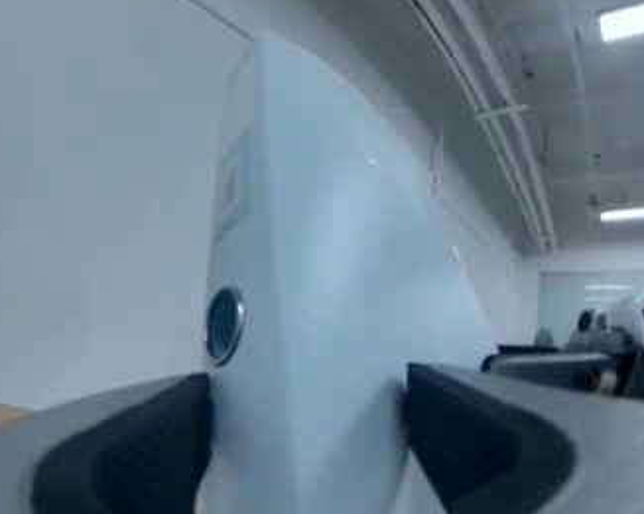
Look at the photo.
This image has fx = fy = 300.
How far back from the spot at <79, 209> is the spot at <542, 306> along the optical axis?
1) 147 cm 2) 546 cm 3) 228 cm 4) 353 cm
4

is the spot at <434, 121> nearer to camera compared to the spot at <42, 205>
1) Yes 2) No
2

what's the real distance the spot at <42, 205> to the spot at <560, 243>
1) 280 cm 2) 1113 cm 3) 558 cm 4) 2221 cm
3

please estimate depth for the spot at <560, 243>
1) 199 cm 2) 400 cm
2

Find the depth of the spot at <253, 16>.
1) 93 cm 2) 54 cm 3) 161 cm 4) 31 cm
1

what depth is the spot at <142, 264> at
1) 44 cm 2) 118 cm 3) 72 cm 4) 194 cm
3

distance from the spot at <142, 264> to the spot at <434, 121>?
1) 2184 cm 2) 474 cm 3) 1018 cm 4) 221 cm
4

